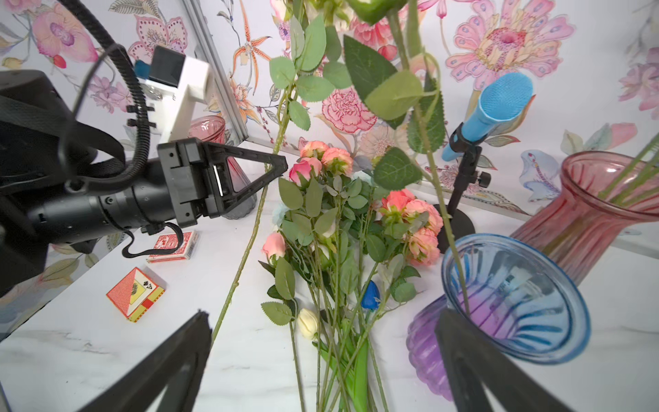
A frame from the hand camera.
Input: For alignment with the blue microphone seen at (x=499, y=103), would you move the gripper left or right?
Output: Right
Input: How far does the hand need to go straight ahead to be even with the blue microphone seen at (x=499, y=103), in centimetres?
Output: 22.5 cm
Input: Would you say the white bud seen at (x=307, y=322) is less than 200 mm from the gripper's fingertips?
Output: No
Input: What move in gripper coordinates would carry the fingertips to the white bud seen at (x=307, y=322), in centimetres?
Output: 2.6 cm to the left; 24.2 cm down; 18.2 cm forward
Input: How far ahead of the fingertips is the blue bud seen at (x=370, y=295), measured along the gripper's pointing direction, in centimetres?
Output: 21.1 cm
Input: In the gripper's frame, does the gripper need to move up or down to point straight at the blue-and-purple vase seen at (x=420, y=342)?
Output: Down
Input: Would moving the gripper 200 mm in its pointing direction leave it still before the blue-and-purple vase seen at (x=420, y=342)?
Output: No
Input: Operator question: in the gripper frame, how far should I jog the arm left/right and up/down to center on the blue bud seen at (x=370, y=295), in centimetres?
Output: 7.8 cm to the right; 21.6 cm down
